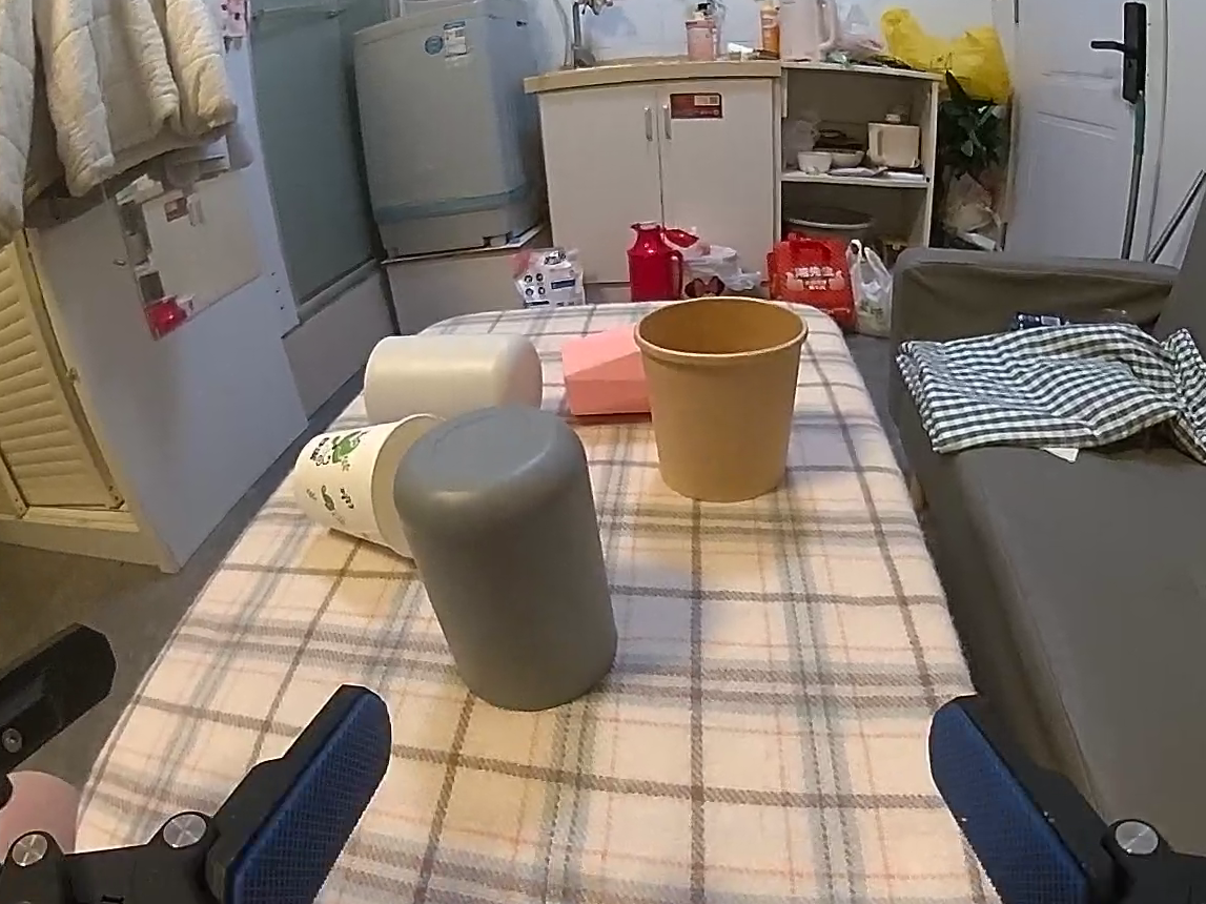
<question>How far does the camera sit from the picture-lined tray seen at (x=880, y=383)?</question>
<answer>I don't see any picture-lined tray in this image.</answer>
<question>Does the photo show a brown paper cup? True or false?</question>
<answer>True</answer>
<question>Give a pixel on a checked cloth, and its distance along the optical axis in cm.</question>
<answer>(x=1075, y=386), 77.9 cm</answer>
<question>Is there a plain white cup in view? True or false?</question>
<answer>True</answer>
